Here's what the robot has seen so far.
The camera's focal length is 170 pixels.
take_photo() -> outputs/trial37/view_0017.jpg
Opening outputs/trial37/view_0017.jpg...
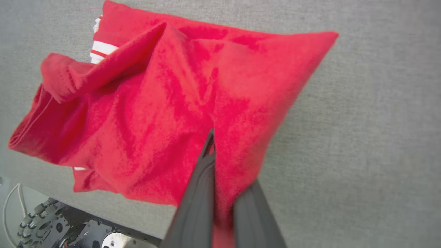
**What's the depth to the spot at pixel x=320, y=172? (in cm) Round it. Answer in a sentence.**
The range from the camera to the spot at pixel x=320, y=172 is 14 centimeters.

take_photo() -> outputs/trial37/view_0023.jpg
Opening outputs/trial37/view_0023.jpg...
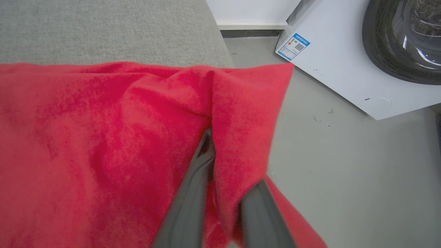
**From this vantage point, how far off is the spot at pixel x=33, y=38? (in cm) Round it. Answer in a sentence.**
The spot at pixel x=33, y=38 lies at roughly 13 centimeters from the camera.

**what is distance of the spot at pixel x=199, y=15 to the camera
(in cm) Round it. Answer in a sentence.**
From the look of it, the spot at pixel x=199, y=15 is 22 centimeters from the camera.

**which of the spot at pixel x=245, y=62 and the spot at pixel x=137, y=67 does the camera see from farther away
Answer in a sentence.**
Of the spot at pixel x=245, y=62 and the spot at pixel x=137, y=67, the more remote from the camera is the spot at pixel x=245, y=62.

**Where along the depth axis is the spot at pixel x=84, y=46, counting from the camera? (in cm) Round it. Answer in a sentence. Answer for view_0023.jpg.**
From the look of it, the spot at pixel x=84, y=46 is 14 centimeters from the camera.

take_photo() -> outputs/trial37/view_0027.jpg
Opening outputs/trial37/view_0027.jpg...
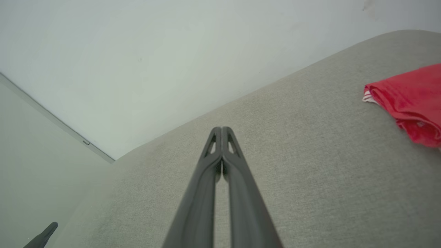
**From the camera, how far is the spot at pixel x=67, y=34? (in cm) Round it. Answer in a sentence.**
The camera depth at the spot at pixel x=67, y=34 is 64 centimeters.

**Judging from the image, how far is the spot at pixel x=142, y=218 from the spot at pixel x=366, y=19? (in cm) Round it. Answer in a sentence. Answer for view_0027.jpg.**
Measured point to point, the spot at pixel x=142, y=218 and the spot at pixel x=366, y=19 are 82 centimeters apart.

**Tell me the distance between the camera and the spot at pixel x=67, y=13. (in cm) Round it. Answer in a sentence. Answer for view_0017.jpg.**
The spot at pixel x=67, y=13 appears at a camera distance of 18 centimeters.

